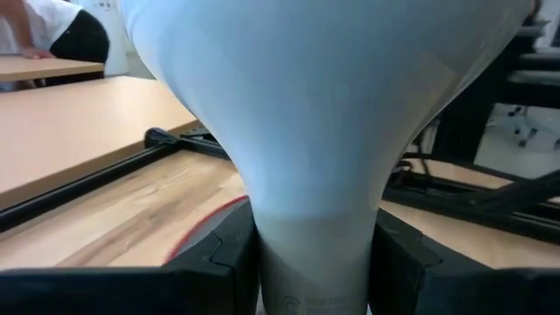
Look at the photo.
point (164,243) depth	31cm
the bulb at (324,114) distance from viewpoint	6cm
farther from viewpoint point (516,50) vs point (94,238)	Point (516,50)
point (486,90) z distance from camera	58cm
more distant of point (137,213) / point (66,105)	Point (66,105)
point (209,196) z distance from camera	40cm
